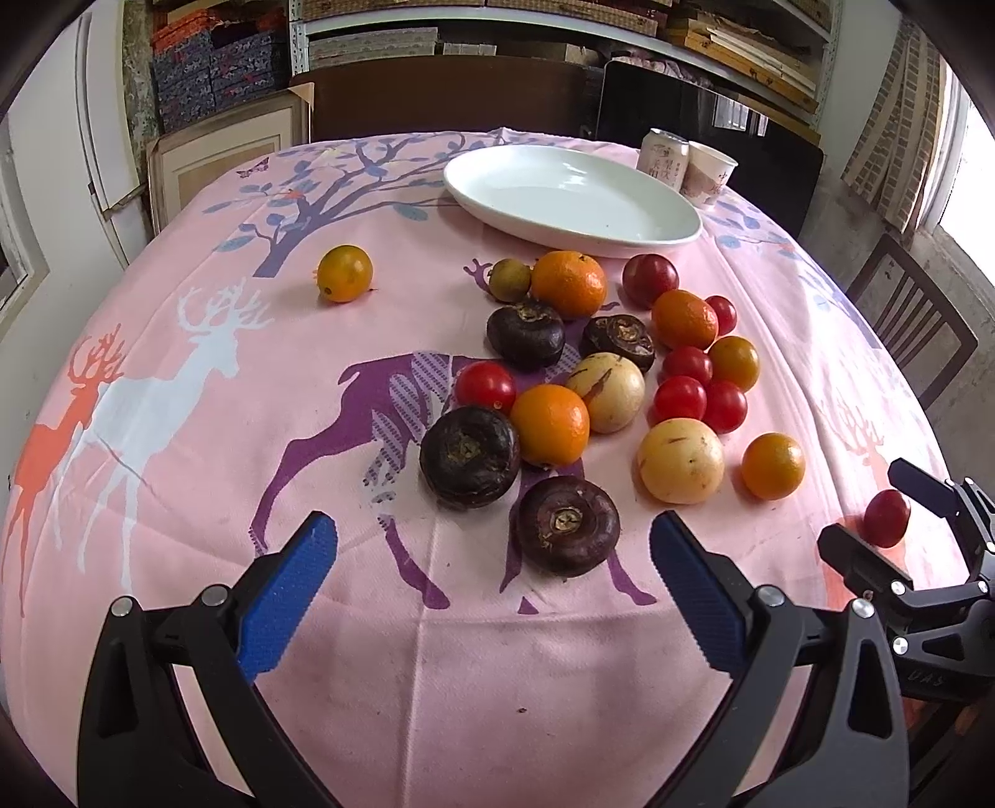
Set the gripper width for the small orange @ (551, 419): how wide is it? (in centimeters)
3.1 centimeters
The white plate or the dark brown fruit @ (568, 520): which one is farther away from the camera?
the white plate
